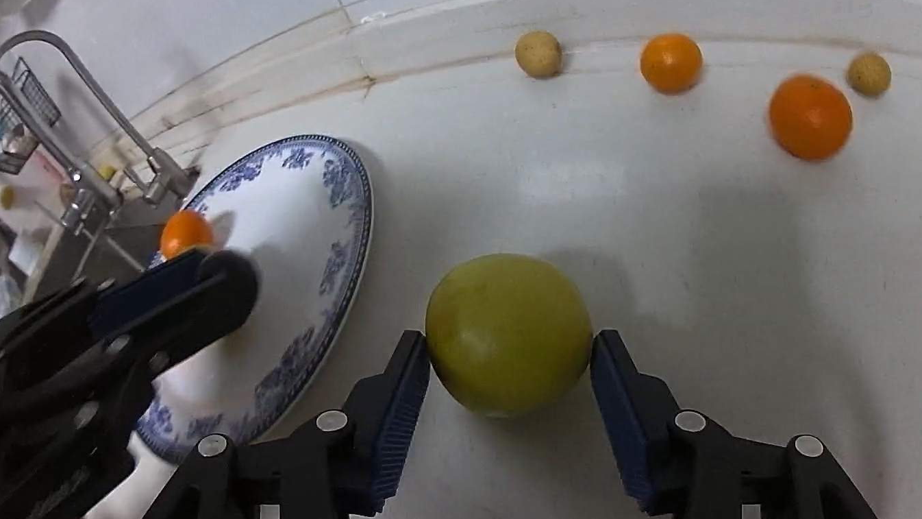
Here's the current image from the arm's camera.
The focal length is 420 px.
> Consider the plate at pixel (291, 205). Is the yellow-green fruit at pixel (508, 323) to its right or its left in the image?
right
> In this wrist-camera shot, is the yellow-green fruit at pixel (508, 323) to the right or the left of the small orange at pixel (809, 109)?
left
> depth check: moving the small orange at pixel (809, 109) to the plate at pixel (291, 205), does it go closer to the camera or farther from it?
farther
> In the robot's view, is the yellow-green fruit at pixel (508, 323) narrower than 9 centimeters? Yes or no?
Yes.
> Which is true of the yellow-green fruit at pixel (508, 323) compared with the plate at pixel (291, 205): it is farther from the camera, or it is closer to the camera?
closer
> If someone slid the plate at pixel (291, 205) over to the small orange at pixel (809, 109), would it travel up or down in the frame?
up
